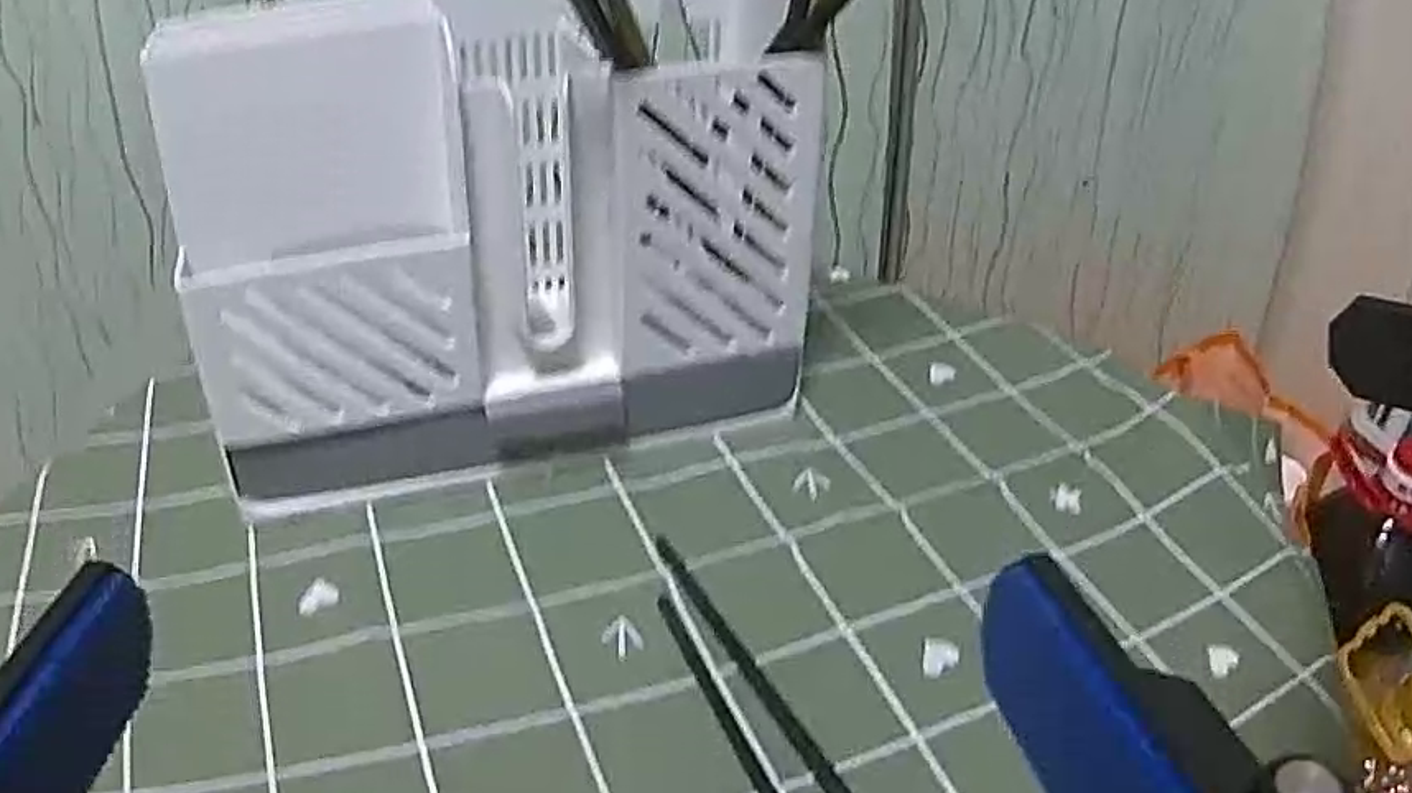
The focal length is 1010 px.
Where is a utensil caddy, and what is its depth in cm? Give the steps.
Location: (611, 280)
Edge pixels: (176, 279), (822, 154)
Span in pixels = √((822 - 176)² + (279 - 154)²) = 658 px
True span ≈ 23.8 cm
Depth = focal length × true span / span in pixels = 1010 × 23.8 / 658 = 36.5 cm
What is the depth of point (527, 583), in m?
0.351
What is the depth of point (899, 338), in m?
0.481
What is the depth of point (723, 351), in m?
0.401
